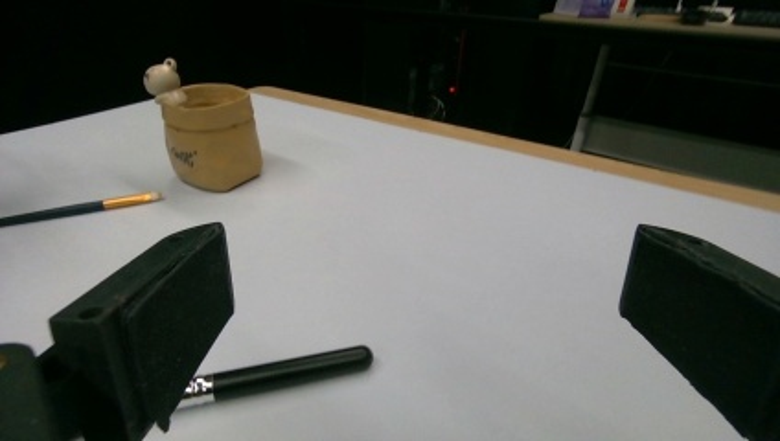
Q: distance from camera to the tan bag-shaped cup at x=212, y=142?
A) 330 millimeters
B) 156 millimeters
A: A)
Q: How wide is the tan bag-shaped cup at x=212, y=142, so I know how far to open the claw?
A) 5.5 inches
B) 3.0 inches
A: B)
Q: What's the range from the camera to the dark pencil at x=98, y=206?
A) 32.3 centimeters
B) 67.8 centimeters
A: A)
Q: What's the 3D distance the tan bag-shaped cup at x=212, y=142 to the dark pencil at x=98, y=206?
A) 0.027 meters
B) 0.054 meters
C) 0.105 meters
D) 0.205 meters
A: C)
